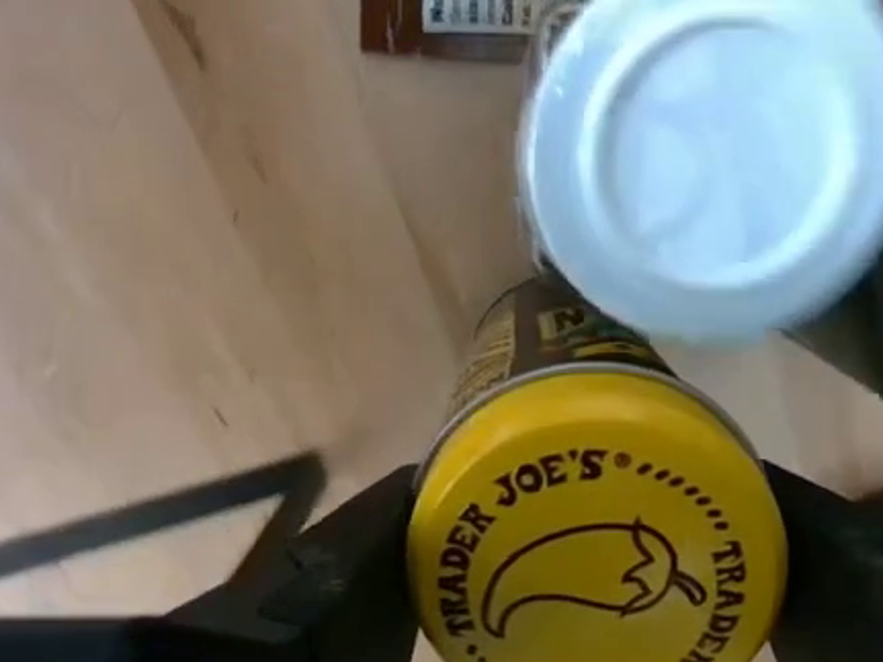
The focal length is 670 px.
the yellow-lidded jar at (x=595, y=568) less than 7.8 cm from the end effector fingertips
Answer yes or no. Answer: yes
